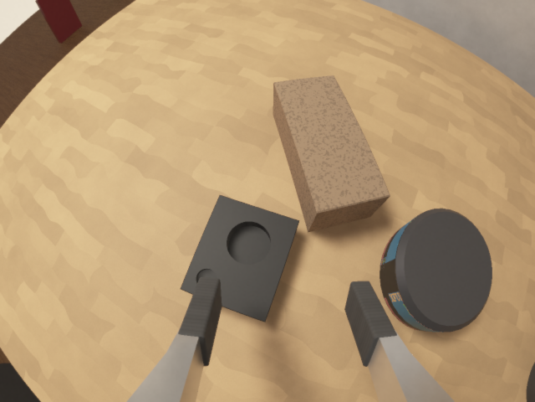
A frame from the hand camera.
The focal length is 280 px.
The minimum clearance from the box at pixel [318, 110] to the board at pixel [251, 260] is 0.3 in.
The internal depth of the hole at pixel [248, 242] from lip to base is 0.4 in.
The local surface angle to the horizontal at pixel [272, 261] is 0°.
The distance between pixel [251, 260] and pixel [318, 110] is 4.5 in.
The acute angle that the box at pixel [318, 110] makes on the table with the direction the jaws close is 75°.
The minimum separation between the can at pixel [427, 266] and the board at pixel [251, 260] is 2.5 in.
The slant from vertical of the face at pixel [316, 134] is 90°.
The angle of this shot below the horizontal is 67°.
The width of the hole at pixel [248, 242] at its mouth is 1.1 in.
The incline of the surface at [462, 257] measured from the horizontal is 0°.
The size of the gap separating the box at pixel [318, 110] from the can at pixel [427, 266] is 0.9 in.
